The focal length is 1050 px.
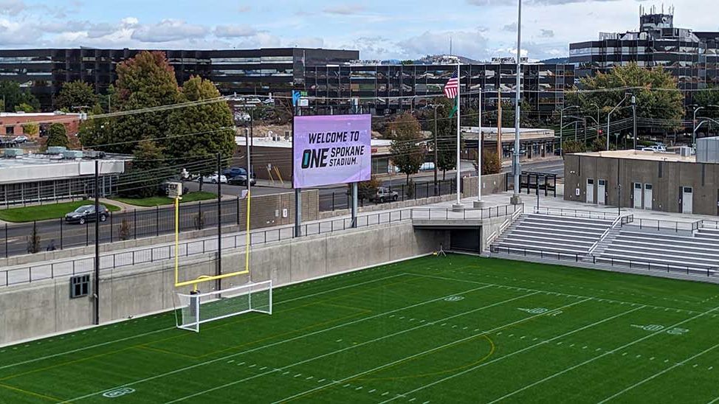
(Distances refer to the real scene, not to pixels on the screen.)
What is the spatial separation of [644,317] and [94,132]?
1991 inches

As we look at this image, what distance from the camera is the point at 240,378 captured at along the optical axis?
3041 cm

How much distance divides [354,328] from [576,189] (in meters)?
32.7

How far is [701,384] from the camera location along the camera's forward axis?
29969 millimetres

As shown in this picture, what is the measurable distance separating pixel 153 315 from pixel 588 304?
1703 centimetres

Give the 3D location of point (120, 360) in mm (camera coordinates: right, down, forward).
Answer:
(-7390, 4923, 32438)

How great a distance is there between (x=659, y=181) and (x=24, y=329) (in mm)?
38683

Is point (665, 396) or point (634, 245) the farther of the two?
point (634, 245)

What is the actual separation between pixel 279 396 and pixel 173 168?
1801 inches

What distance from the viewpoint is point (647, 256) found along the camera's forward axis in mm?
50250

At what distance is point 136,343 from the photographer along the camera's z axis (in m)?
34.9

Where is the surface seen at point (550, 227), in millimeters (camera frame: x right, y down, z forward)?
(10173, 1358, 55875)

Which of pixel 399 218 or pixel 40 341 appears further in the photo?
pixel 399 218

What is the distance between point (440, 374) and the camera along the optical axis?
30969 millimetres

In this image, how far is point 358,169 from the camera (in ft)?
169

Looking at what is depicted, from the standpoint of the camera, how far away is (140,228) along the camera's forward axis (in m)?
49.6

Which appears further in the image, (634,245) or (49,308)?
(634,245)

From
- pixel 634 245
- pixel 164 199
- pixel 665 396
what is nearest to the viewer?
pixel 665 396

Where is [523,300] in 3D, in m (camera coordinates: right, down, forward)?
(6.61, 3.98, 42.34)

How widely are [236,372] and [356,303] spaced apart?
1131 centimetres

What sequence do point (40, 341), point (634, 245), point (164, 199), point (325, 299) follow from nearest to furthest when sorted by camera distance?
point (40, 341) → point (325, 299) → point (634, 245) → point (164, 199)

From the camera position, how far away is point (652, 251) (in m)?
50.7

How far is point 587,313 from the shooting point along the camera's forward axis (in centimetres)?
3981
